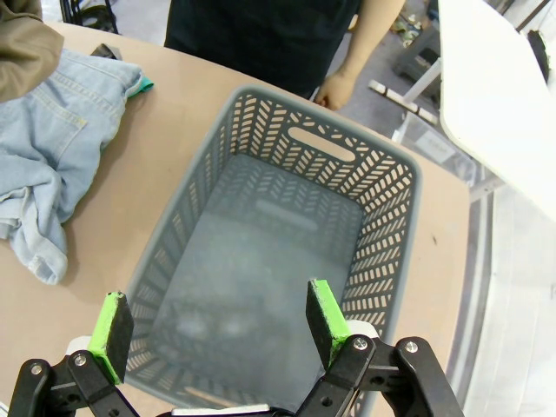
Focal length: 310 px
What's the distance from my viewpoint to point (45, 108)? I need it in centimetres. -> Somewhere near 28.6cm.
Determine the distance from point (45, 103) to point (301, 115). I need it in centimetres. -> Just about 30.7cm.
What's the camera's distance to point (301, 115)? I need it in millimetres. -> Roughly 322mm.
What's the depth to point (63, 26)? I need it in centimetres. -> The camera is 43.4cm from point (63, 26).
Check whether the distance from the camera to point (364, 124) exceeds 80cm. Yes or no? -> yes
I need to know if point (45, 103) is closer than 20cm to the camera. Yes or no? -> no
